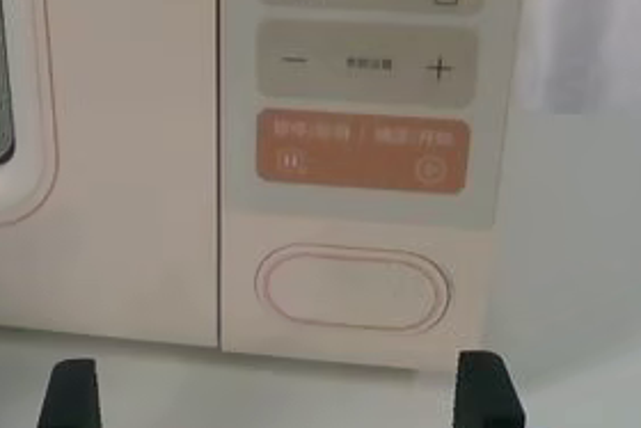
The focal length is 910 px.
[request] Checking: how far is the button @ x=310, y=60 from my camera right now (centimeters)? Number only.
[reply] 24.4
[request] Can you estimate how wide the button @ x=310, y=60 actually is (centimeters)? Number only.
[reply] 2.2
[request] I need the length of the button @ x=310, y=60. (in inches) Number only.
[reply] 2.3
